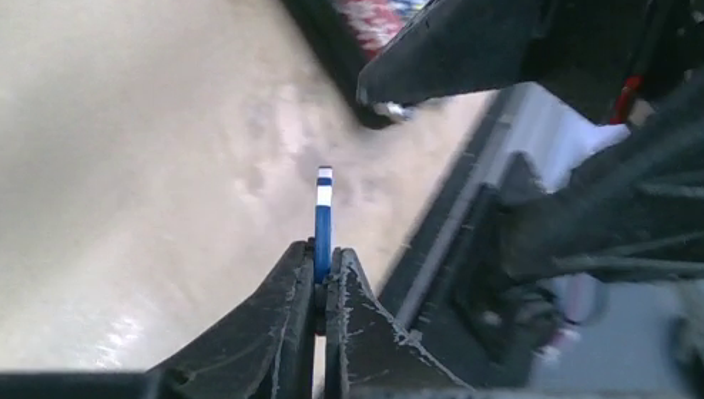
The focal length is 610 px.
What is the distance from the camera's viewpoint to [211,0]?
32.8cm

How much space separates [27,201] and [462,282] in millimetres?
293

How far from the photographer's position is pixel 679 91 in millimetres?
137

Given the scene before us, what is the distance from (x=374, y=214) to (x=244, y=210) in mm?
104

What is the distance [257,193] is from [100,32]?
109mm

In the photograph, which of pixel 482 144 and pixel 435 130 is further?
pixel 482 144

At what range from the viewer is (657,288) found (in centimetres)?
75.4

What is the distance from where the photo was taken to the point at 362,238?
1.242 feet

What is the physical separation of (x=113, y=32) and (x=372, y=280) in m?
0.201

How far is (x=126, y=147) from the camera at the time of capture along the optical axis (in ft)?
0.889

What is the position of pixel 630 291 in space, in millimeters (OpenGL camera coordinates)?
(310, -102, -685)

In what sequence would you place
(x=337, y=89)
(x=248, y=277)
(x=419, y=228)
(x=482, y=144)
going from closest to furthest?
(x=248, y=277), (x=337, y=89), (x=419, y=228), (x=482, y=144)

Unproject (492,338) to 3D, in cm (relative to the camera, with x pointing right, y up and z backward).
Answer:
(10.1, -10.0, -44.8)

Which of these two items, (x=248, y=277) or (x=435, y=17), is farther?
(x=248, y=277)

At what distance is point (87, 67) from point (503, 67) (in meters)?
0.177

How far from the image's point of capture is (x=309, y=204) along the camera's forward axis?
1.150 ft

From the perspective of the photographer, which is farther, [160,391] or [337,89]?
[337,89]

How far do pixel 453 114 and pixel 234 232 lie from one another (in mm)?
255

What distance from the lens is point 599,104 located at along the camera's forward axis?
211mm

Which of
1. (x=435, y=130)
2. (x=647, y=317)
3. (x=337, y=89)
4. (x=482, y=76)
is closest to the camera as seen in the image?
(x=482, y=76)

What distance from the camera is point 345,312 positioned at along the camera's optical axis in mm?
102

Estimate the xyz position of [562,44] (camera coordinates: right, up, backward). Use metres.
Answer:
(0.077, 0.057, -0.219)

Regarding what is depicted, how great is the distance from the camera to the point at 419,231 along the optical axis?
1.398 ft
